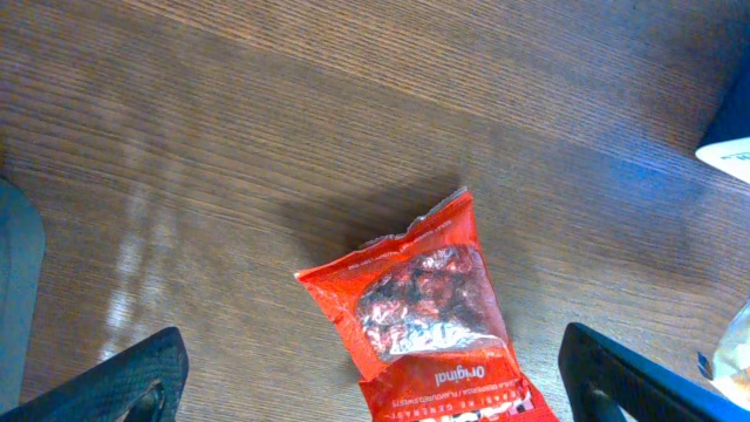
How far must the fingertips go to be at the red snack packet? 12.0 cm
